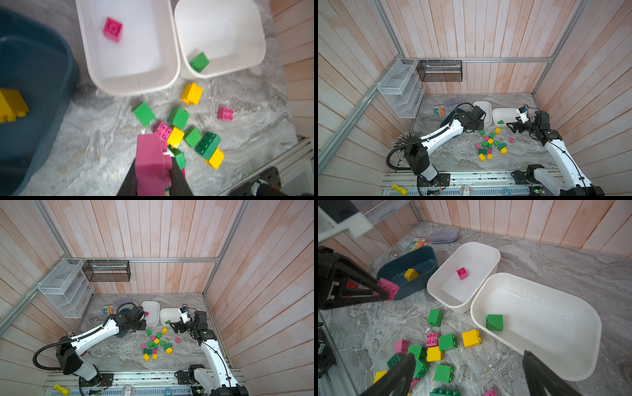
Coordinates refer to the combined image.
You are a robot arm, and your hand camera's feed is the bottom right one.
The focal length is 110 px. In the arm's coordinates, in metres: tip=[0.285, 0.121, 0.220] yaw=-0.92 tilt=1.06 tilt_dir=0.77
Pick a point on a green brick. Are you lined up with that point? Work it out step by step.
Green brick: pixel (494, 322)
Going straight down, the gripper lands at: (484, 367)
Error right in the picture ≈ 0.038 m
Error up in the picture ≈ 0.090 m
Picture right, in the arm's axes = (cos(yaw), sin(yaw)) = (cos(-0.92), sin(-0.92)) = (0.606, -0.796)
Picture up, in the arm's axes = (-sin(yaw), cos(yaw)) = (0.796, 0.606)
Move = error right × picture right + error up × picture up = 0.038 × (0.606, -0.796) + 0.090 × (0.796, 0.606) = (0.095, 0.024) m
Target = tip + move = (0.285, 0.121) + (0.095, 0.024) = (0.380, 0.145) m
Length of the move = √(0.095² + 0.024²) = 0.098 m
Lined up (within 0.02 m)? 0.098 ≥ 0.02, so no
